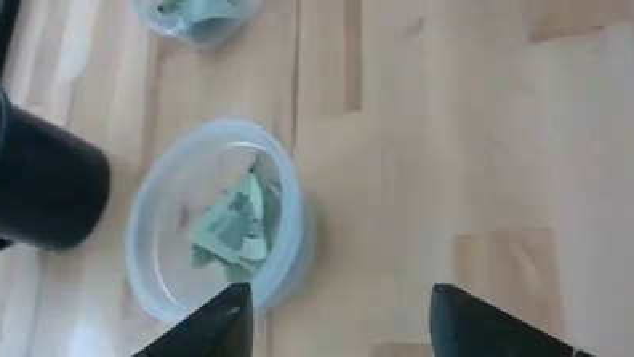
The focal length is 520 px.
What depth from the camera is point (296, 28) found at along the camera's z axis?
34.4cm

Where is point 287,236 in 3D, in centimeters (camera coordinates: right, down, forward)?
(-1.3, 2.6, 22.8)

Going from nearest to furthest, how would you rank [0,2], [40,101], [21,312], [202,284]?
1. [202,284]
2. [21,312]
3. [40,101]
4. [0,2]

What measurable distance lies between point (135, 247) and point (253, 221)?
0.068 m

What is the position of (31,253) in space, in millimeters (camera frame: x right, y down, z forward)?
(-228, 60, 399)

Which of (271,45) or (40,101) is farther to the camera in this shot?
(40,101)

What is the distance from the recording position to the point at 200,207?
327mm

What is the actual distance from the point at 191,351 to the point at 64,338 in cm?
32.9

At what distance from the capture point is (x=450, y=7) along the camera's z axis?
292 mm

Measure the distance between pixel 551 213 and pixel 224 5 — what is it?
0.246m

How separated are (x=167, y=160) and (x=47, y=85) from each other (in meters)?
0.271

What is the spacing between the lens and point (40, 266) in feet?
1.274

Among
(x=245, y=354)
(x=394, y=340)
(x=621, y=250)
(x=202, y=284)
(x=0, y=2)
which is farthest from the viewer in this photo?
(x=0, y=2)

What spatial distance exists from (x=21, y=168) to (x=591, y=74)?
32.1 centimetres

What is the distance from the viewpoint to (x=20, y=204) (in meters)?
0.324

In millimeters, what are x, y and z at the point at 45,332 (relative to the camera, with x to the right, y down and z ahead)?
(-197, 111, 359)

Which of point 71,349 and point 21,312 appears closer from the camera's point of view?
point 71,349

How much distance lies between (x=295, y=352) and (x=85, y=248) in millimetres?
196

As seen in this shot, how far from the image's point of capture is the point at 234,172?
29.6 centimetres

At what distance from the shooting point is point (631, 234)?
21.1 centimetres

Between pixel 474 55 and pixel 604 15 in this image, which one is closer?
pixel 604 15

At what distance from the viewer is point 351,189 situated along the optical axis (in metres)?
0.281

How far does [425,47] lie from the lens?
0.291 metres
